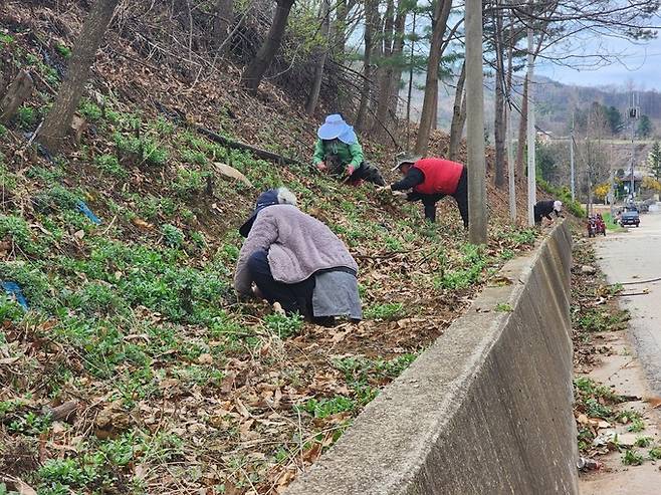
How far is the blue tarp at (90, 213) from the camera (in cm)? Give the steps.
Endpoints: (77, 202), (99, 225)
Actual span ≈ 31.5 cm
Apparent span = √((99 − 77)² + (225 − 202)²) = 32 px
Focal length ≈ 750 px
Depth = focal length × actual span / apparent span = 750 × 31.5 / 32 = 738.3 cm
